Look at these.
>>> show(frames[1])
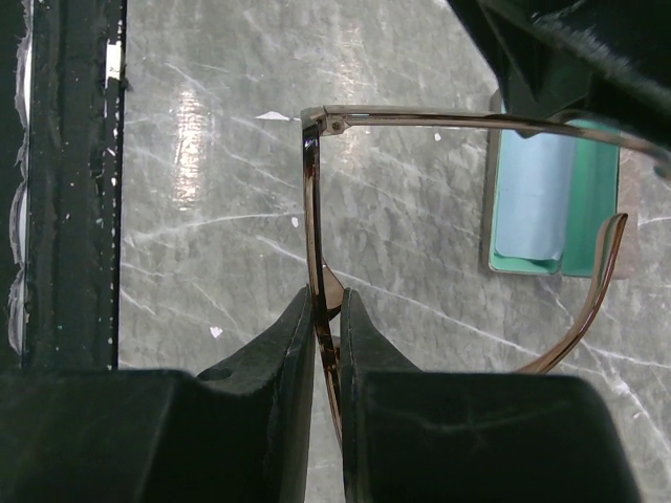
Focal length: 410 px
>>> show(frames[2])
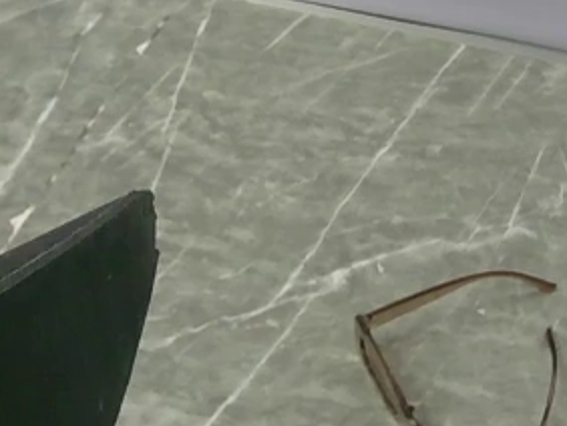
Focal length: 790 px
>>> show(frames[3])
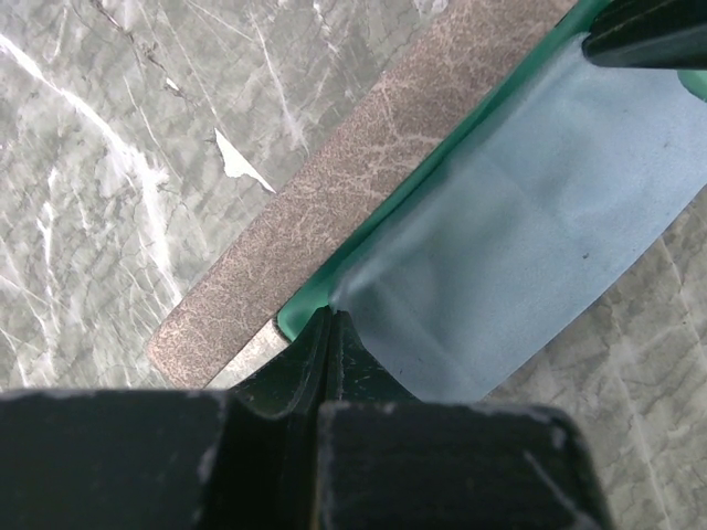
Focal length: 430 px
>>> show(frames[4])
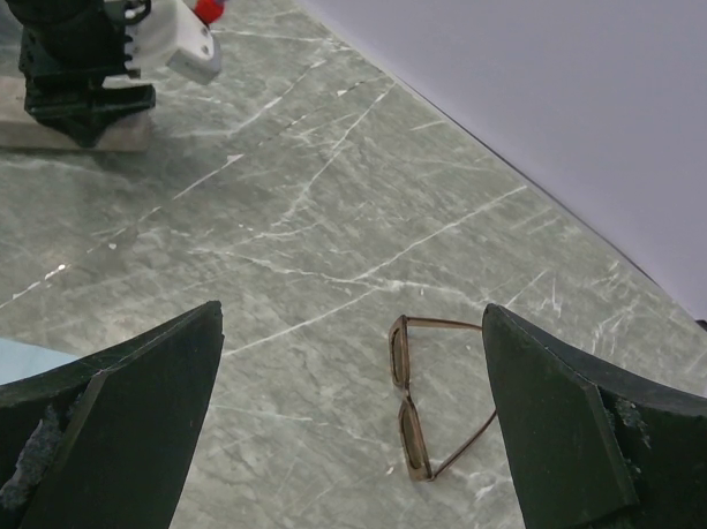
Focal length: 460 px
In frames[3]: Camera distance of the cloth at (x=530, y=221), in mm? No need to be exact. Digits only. 141
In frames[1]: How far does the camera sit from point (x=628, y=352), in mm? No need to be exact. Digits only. 376
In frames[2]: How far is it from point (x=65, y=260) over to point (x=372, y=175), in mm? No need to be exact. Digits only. 508
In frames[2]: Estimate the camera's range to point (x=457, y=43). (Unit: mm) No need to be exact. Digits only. 702
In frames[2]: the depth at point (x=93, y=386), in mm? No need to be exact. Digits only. 129
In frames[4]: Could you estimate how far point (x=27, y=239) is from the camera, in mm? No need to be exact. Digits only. 415
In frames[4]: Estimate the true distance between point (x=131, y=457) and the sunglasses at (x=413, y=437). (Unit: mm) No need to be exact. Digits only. 340
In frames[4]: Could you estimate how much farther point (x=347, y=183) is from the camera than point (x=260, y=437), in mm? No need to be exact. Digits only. 159
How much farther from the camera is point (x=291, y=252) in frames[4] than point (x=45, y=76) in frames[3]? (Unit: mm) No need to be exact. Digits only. 296
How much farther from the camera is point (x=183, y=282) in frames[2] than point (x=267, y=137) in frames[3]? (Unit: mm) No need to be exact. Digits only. 397
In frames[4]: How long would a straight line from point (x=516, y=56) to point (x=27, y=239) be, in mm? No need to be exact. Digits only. 573
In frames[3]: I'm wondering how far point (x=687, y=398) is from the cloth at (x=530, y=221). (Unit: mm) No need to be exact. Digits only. 91
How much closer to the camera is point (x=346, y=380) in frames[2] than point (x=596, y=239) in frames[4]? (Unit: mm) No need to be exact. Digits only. 100
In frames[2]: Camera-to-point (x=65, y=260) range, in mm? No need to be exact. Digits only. 119
